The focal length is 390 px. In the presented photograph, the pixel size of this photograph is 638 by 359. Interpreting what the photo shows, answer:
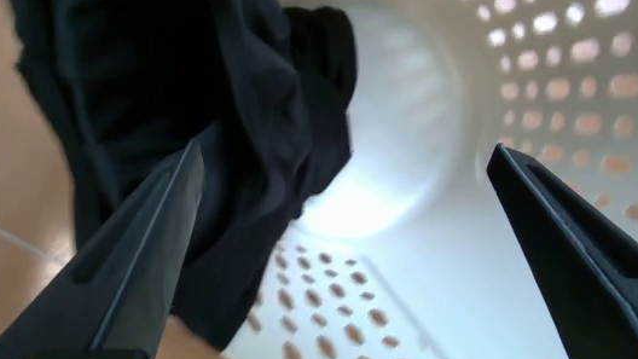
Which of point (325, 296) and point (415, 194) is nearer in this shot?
point (325, 296)

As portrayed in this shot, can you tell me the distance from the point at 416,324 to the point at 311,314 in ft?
0.33

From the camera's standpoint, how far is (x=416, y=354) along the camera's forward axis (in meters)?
0.31

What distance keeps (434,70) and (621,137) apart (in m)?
0.21

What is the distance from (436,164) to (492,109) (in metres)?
0.09

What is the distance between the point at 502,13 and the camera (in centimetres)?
40.3

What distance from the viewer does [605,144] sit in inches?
12.51

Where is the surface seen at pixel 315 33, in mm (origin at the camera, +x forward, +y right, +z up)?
(438, -3, 163)

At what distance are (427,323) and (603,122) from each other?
0.22 m

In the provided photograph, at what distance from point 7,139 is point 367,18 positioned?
0.42 meters

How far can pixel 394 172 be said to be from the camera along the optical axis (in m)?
0.49

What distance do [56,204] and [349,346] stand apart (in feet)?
1.21

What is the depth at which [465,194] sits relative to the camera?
46.1 centimetres

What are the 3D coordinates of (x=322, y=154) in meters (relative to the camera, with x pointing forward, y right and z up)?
(0.424, 0.004, 0.027)

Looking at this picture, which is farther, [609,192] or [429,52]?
[429,52]

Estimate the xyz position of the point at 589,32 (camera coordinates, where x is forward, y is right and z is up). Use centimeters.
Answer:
(34.0, 23.6, 12.9)

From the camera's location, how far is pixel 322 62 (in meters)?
0.44

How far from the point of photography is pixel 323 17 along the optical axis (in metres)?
0.44

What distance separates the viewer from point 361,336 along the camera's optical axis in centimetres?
31.1

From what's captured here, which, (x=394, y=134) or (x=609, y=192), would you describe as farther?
(x=394, y=134)

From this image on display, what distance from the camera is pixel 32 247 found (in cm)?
45.1
